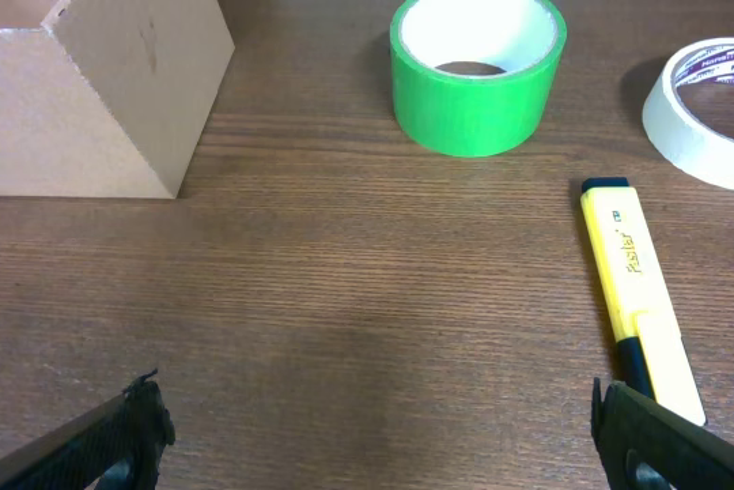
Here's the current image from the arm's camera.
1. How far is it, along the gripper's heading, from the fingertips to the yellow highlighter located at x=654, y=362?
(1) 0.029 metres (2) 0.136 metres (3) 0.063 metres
3
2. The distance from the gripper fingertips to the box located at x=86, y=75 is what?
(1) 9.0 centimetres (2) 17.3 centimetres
2
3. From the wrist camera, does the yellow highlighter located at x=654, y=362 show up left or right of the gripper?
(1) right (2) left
1
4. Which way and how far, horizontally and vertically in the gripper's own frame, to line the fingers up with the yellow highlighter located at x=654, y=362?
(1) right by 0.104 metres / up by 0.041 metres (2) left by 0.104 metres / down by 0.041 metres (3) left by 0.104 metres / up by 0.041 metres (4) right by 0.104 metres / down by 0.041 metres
4
